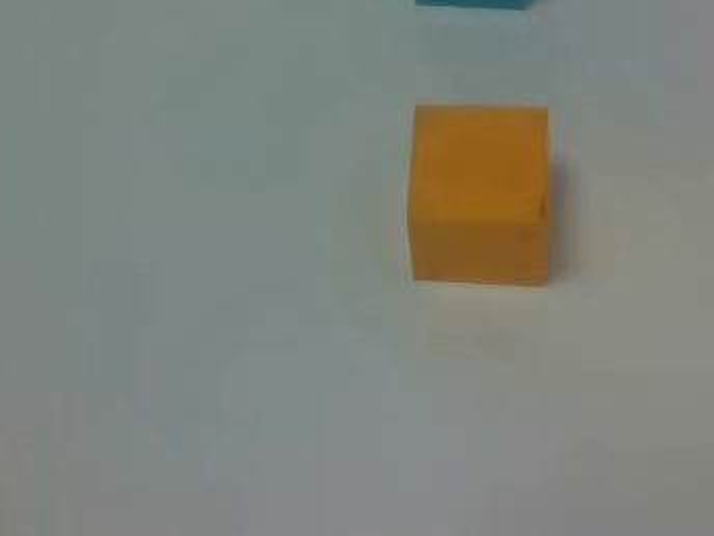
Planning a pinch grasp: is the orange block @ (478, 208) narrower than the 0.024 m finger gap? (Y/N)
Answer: N
